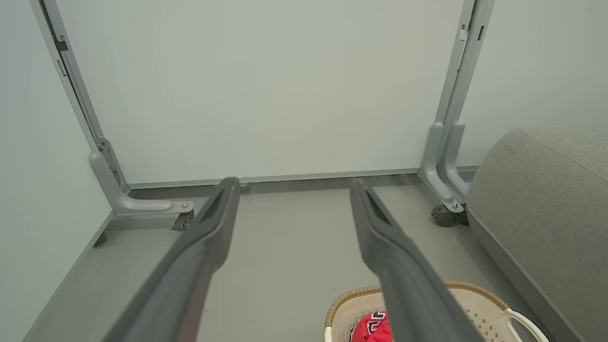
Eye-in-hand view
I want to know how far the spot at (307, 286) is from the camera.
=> 63.9cm
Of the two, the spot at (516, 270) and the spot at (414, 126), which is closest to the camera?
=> The spot at (516, 270)
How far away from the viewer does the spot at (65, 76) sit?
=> 55.2cm
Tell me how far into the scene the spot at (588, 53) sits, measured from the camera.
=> 79.0cm
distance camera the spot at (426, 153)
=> 88.7cm
